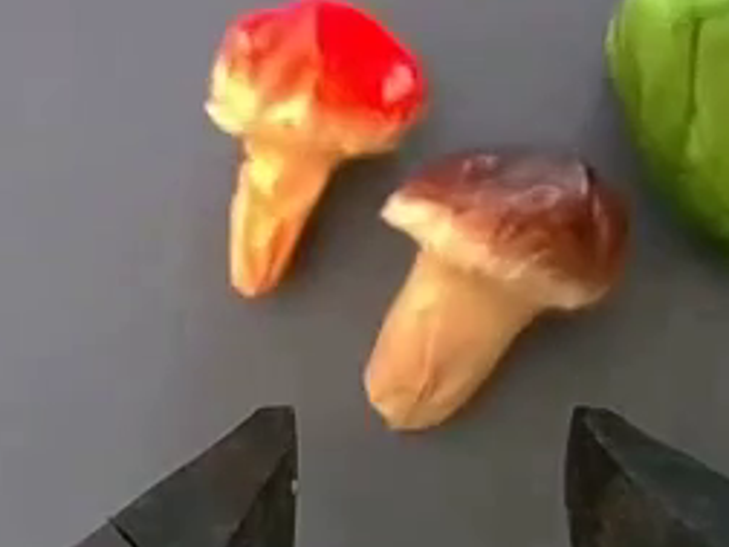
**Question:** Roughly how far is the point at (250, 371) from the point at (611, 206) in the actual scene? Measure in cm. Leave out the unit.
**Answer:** 5.0

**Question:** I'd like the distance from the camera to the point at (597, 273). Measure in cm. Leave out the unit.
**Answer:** 10.3

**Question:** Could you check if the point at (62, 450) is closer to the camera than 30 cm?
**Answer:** yep

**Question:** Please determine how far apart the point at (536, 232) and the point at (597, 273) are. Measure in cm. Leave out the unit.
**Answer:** 0.9

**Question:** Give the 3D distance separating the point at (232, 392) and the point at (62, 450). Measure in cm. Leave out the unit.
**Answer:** 2.4

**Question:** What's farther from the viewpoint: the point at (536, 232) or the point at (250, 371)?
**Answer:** point at (250, 371)

